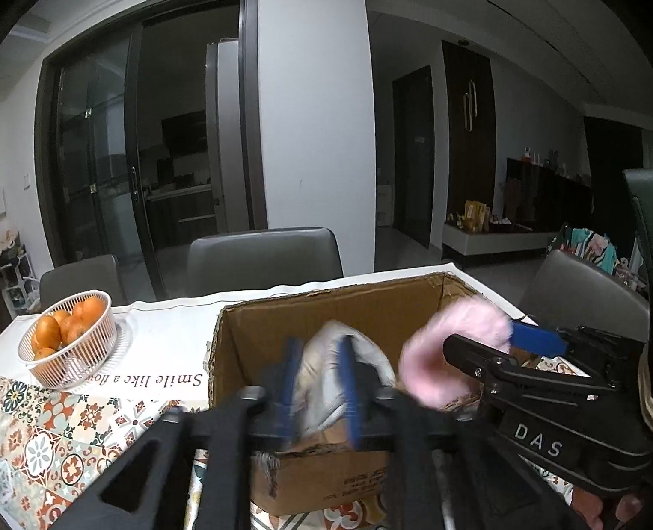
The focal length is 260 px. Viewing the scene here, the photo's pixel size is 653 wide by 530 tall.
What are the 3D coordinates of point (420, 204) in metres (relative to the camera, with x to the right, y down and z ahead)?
(1.093, -0.715, 2.878)

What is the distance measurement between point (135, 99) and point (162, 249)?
2.378 metres

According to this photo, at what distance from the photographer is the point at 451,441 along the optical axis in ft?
0.201

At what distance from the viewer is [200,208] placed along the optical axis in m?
2.908

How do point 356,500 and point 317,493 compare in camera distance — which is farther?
point 356,500

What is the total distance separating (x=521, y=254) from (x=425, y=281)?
3.076 m

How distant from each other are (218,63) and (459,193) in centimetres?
230.2

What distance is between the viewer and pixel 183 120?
102.49 inches

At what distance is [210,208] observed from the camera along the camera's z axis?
9.609 ft

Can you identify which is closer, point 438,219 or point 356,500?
point 356,500

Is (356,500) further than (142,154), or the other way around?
(142,154)

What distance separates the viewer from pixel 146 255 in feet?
4.296

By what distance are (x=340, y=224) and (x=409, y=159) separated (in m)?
2.102

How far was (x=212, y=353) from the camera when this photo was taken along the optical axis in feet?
0.508

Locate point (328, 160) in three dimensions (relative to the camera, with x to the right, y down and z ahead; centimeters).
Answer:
(1.2, -52.9, 125.3)

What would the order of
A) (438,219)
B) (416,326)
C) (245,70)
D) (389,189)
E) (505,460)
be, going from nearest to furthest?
(505,460), (416,326), (245,70), (438,219), (389,189)

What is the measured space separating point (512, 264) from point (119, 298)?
10.275ft

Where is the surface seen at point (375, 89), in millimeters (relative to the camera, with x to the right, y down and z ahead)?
(682, -2382, 2957)

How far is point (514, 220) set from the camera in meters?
2.216

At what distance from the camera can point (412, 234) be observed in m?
3.164

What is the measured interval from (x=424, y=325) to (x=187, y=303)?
0.466 meters

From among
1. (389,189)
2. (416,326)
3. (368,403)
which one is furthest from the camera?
(389,189)

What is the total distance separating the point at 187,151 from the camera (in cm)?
281.9
